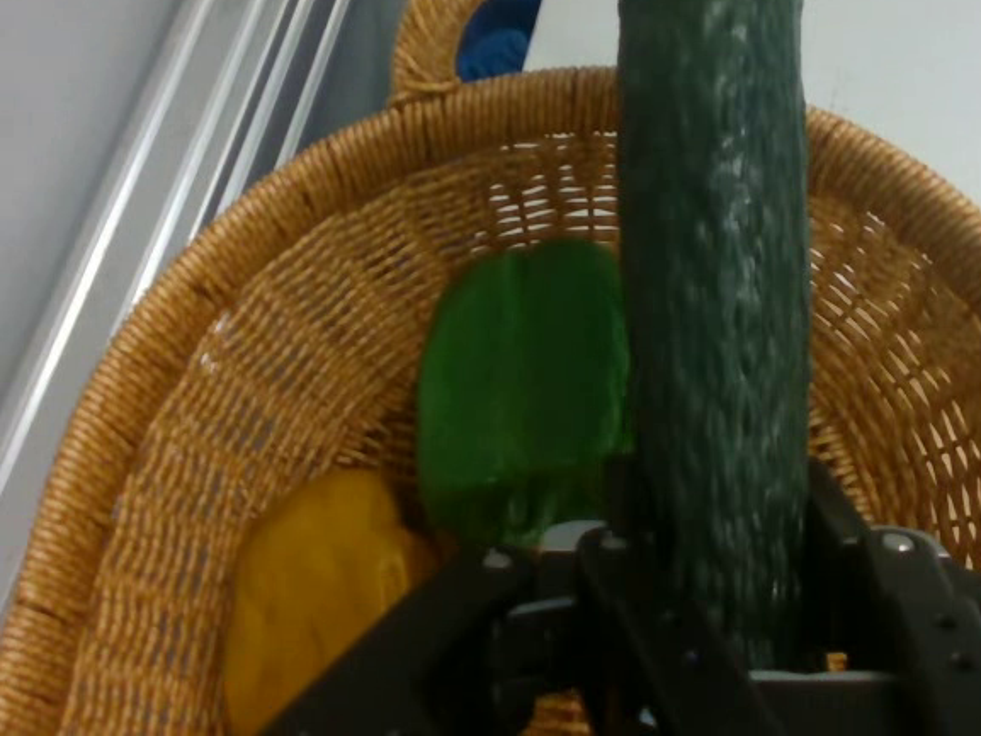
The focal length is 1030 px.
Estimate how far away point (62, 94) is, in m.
0.465
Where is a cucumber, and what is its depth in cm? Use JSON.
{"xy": [711, 99], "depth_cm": 14.2}
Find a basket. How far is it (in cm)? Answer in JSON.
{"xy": [259, 371], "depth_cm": 31.4}
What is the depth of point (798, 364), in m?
0.153
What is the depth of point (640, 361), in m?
0.153
